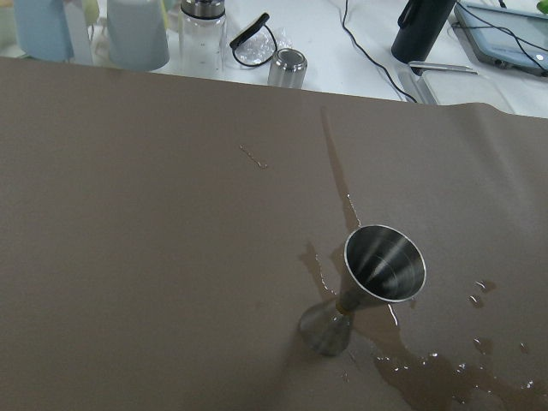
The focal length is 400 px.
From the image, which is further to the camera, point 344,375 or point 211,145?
point 211,145

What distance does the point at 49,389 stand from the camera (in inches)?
10.04

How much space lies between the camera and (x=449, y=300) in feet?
1.14

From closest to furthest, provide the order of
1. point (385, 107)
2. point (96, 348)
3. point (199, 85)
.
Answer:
point (96, 348)
point (199, 85)
point (385, 107)

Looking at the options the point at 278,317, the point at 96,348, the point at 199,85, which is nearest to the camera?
the point at 96,348

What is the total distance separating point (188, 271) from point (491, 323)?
0.26 metres

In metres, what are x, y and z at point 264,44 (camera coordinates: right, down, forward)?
(-0.018, -0.287, 0.701)

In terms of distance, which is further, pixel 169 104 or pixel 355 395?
pixel 169 104

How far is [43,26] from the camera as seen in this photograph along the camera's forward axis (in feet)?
1.47

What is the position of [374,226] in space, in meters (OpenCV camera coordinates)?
(0.059, 0.011, 0.233)

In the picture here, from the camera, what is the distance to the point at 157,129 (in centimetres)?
40.3

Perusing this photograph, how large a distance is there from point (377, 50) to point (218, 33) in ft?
1.32

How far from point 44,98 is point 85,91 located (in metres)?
0.04

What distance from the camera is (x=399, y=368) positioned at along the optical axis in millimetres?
304

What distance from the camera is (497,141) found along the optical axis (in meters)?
0.49

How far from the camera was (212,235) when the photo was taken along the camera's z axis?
343mm

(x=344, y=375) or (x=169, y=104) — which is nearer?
(x=344, y=375)

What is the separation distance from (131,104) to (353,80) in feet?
1.37

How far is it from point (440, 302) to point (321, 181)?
156 mm

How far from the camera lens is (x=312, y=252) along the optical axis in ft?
1.15

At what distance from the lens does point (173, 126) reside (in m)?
0.41

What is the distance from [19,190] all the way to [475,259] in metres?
0.41

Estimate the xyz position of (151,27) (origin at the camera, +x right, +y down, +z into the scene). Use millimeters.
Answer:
(-144, -210, 463)
